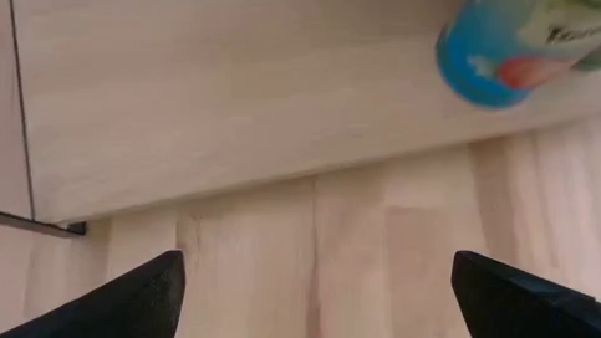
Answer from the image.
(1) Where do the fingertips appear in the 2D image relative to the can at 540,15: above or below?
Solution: below
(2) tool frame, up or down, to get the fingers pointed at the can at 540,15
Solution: up
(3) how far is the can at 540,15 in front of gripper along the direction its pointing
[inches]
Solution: 3.9
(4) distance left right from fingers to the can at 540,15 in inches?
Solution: 4.0 right
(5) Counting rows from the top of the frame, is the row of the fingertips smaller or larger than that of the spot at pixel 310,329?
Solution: smaller
